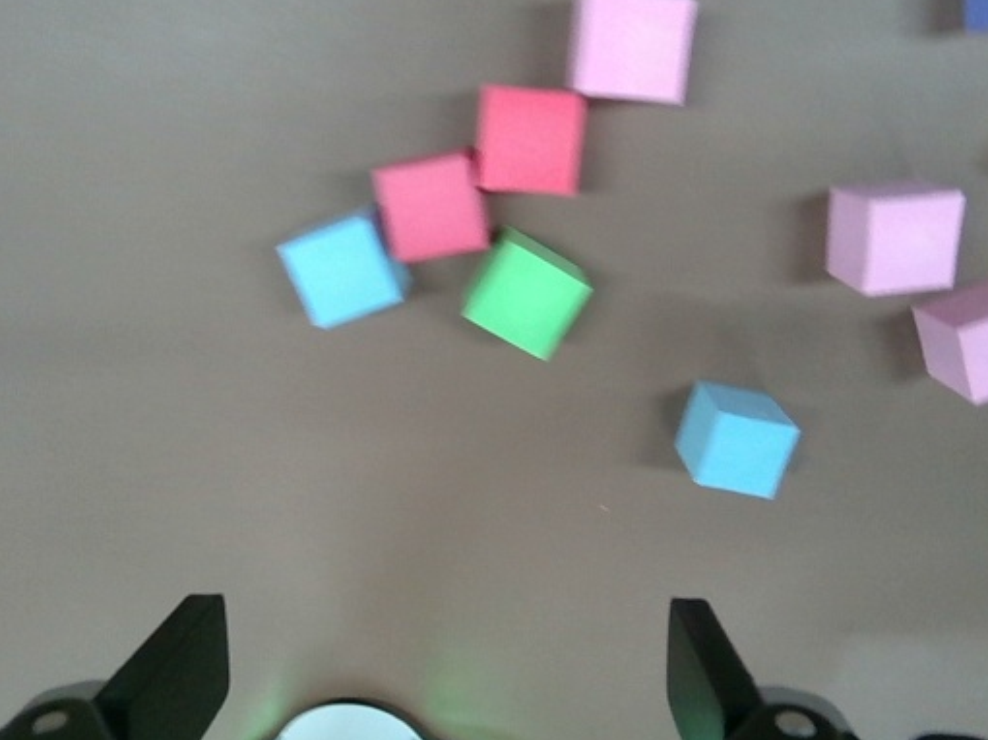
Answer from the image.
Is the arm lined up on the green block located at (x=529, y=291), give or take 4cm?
Nope
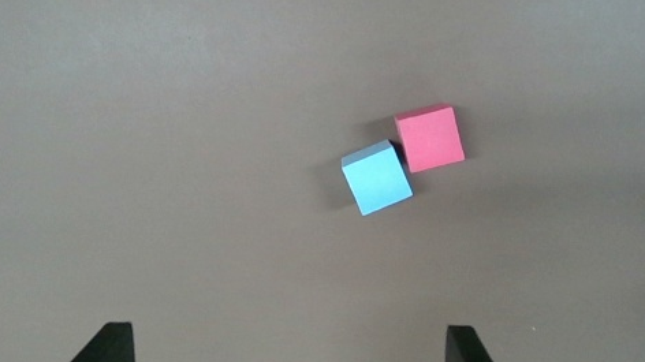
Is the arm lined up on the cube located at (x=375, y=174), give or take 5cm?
Nope
